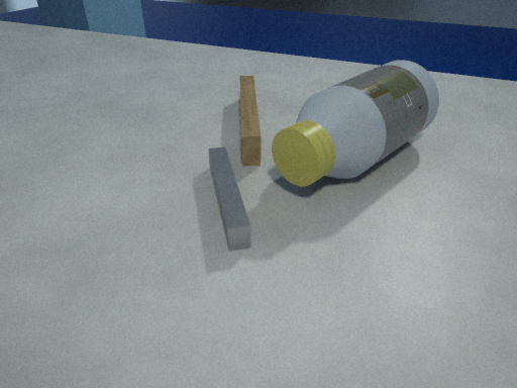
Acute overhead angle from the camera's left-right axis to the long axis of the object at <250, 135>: 87 degrees
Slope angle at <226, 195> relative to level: 1 degree
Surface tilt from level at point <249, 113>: 0 degrees
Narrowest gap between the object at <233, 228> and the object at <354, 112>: 21 mm
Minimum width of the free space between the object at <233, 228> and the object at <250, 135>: 9 mm
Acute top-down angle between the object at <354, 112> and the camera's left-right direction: 46 degrees
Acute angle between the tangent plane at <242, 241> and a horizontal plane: 90 degrees
